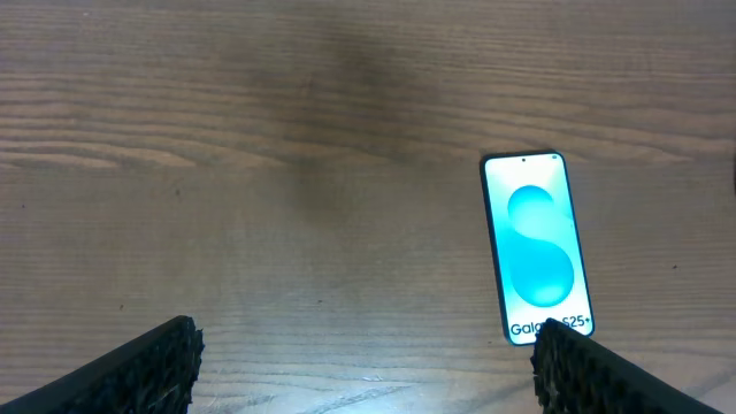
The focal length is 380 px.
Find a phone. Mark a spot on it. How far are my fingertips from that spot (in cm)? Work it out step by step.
Where the fingertips would meet: pixel (366, 339), depth: about 9.5 cm
Phone: pixel (530, 213), depth: about 31.5 cm
Forward = object depth - fingertip depth = 31.5 - 9.5 = 22.0 cm
Right of the fingertips: about 13.6 cm
Down from the fingertips: about -2.9 cm
Distance = sqrt(forward^2 + right^2 + down^2) = sqrt(22.0^2 + 13.6^2 + (-2.9)^2) = 26.0 cm
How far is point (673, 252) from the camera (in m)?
0.331
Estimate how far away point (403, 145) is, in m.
0.324
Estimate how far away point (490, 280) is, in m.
0.312
